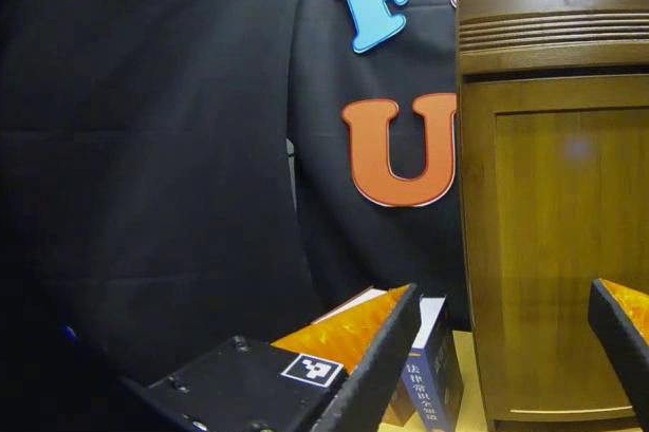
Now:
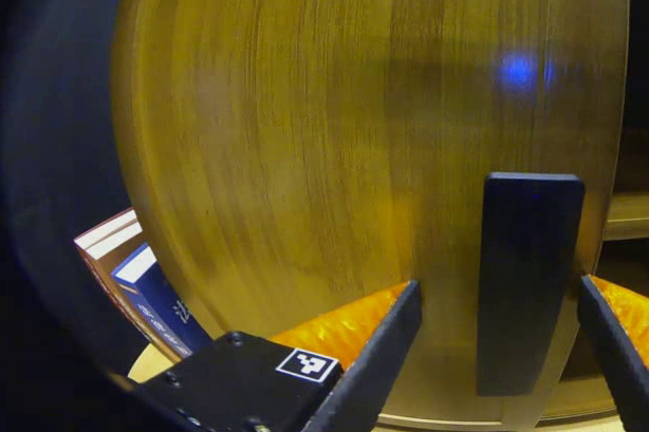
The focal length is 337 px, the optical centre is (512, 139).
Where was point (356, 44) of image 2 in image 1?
out of view
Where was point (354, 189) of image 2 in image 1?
[647, 261]
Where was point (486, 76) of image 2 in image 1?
out of view
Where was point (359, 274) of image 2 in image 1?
hidden
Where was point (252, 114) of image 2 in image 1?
[600, 235]
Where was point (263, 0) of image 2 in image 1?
[605, 183]
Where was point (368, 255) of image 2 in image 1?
[646, 290]
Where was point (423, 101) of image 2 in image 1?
out of view
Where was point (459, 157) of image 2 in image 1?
out of view
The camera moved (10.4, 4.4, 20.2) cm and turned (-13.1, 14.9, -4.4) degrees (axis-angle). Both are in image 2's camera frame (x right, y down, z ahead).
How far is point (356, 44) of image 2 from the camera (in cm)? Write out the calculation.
In image 1: out of view, so can't triangulate
Depth ≈ 11.0 cm
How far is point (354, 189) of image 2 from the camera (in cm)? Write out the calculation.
In image 1: (647, 261)
Lens distortion: too large to triangulate
Depth ≈ 12.6 cm
